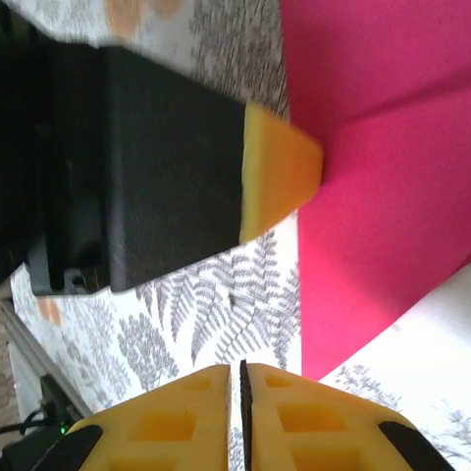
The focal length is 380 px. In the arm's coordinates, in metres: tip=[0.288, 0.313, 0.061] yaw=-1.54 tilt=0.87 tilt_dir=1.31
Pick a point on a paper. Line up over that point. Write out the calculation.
Paper: pixel (407, 177)
Going straight down, the gripper lands at: (352, 319)
Gap right in the picture ≈ 0.015 m
Gap up in the picture ≈ 0.048 m
Picture right, in the arm's axes = (cos(yaw), sin(yaw)) = (cos(-1.54), sin(-1.54)) = (0.031, -1.000)
Picture up, in the arm's axes = (-sin(yaw), cos(yaw)) = (1.000, 0.031)
Move = gap right × picture right + gap up × picture up = 0.015 × (0.031, -1.000) + 0.048 × (1.000, 0.031) = (0.048, -0.014) m
Target = tip + move = (0.288, 0.313) + (0.048, -0.014) = (0.336, 0.299) m
Length of the move = √(0.048² + (-0.014)²) = 0.050 m
Lined up before the move (within 0.02 m)? 0.050 ≥ 0.02, so no
